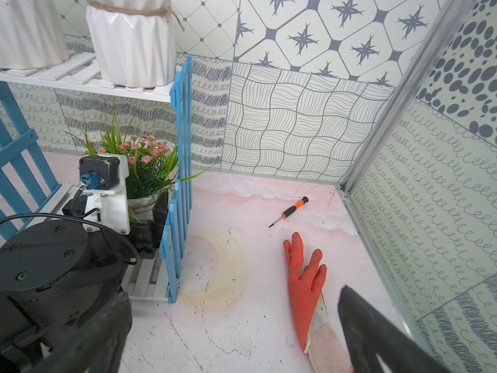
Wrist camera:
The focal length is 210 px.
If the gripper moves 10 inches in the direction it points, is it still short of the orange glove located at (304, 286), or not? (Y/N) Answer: N
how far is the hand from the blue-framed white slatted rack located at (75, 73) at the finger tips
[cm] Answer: 30.2 centimeters
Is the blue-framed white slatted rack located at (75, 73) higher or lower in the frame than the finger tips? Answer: Higher
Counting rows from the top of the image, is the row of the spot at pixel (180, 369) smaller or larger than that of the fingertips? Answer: Larger
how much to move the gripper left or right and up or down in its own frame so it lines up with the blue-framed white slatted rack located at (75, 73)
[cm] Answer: Left by 19.1 centimeters; up by 8.2 centimeters
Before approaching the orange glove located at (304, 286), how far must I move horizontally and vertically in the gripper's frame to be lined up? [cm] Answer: Right by 12.5 centimeters; down by 22.6 centimeters
